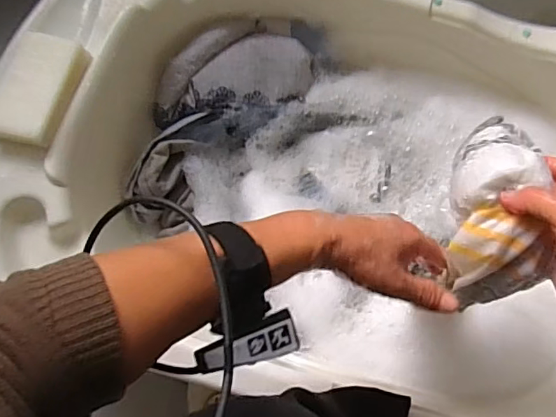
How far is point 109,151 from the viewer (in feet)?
2.025

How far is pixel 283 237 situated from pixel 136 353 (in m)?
0.118

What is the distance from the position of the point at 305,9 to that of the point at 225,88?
152 mm

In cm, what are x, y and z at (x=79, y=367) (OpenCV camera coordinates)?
(-9.9, 7.8, 27.4)

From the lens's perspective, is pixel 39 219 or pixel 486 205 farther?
pixel 39 219

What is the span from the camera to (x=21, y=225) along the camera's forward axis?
556 millimetres

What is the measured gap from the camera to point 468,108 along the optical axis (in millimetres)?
679

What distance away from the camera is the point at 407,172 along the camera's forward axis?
692 mm

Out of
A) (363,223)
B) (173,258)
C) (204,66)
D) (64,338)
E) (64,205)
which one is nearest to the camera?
(64,338)

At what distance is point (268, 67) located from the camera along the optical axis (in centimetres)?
67.4

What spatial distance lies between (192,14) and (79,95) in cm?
18.5

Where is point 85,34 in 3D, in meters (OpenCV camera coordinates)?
(-0.223, -0.204, 0.581)

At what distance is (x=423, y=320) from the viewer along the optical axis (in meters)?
0.601

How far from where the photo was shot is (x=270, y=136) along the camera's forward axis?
68.6 cm

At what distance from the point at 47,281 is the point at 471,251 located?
0.305 metres

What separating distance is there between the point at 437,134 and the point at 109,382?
538mm

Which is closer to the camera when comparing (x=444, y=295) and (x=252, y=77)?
(x=444, y=295)

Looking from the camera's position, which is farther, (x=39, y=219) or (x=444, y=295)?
(x=39, y=219)

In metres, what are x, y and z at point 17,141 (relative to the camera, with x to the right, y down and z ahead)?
(-0.274, -0.073, 0.549)

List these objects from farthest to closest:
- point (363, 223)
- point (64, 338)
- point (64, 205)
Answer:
point (64, 205)
point (363, 223)
point (64, 338)

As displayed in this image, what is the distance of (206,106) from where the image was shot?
67.1 centimetres

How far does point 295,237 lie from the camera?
14.40 inches

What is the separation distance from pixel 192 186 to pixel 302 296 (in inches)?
7.71
